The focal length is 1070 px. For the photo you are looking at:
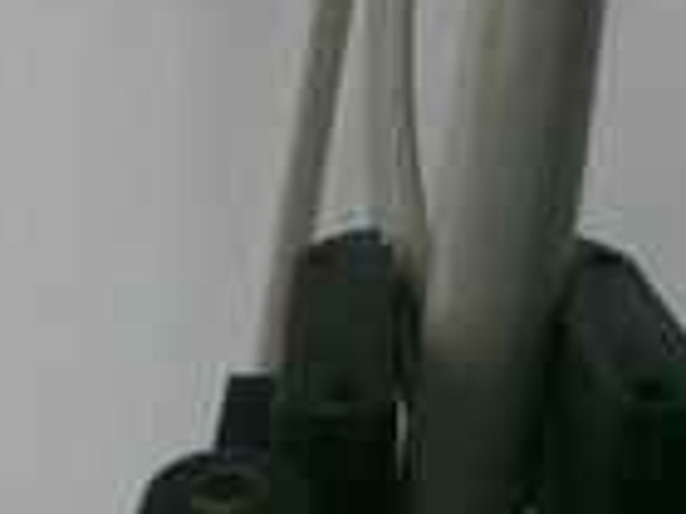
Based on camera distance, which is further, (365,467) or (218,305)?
(218,305)

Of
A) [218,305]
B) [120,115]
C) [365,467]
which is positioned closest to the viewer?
[365,467]

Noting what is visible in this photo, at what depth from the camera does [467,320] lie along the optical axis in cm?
8.7

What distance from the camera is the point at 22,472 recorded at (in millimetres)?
255

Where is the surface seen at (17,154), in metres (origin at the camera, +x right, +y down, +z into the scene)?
(-0.092, -0.029, 0.302)

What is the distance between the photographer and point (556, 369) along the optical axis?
3.44 inches

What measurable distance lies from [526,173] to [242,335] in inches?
5.72

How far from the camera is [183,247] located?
0.804 ft

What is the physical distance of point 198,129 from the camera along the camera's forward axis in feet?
0.838

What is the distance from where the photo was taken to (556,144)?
85 millimetres

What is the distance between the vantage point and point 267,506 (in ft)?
0.222

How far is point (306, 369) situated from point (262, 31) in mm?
183

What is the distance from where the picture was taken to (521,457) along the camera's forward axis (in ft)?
0.287

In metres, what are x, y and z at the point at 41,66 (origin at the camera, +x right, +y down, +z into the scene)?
(-0.087, -0.055, 0.308)

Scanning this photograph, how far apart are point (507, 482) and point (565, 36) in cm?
3.6

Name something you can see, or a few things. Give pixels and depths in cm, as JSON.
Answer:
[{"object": "thick pale bar", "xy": [502, 266], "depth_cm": 8.7}]
